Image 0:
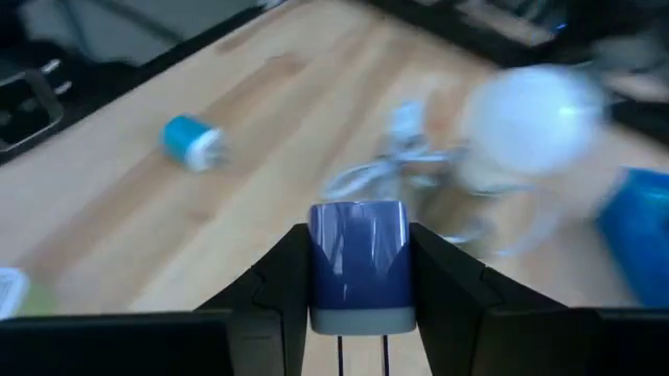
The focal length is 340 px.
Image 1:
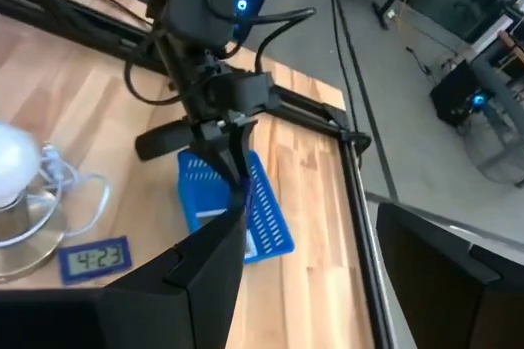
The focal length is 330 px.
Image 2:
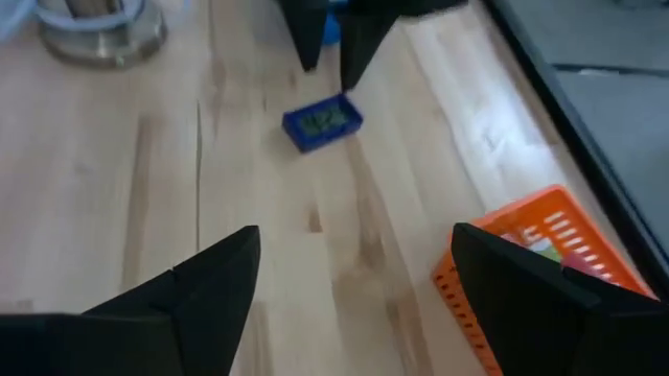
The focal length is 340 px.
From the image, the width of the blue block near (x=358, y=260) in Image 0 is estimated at 25 mm.
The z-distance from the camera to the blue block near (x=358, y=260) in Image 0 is 88 mm.
